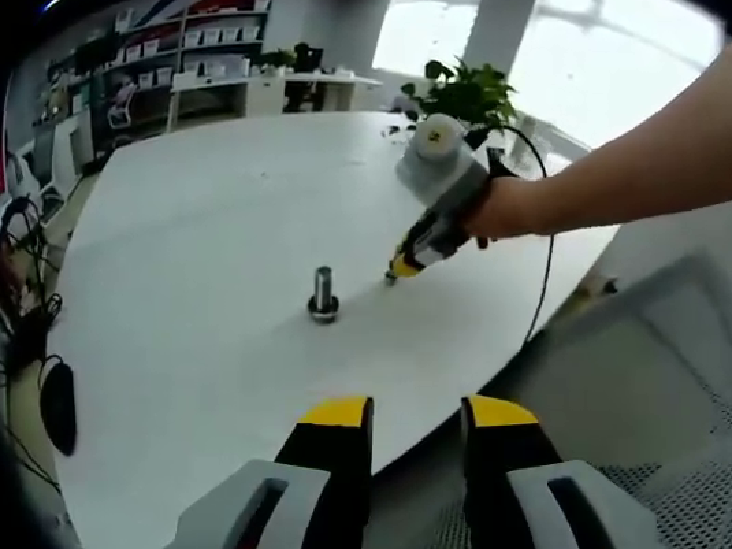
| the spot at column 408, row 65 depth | 329.5 cm. |
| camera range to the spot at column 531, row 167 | 106.2 cm. |
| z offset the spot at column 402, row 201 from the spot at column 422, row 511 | 40.1 cm. |
